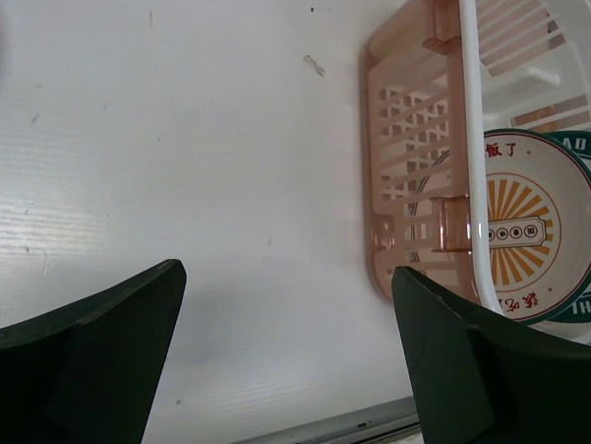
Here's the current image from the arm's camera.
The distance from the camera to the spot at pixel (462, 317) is 8.9 centimetres.
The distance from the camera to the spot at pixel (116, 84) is 32.1 centimetres.
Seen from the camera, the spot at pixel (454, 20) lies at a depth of 31.5 centimetres.
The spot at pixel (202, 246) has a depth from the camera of 34.6 centimetres.
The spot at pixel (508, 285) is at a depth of 37.6 centimetres.
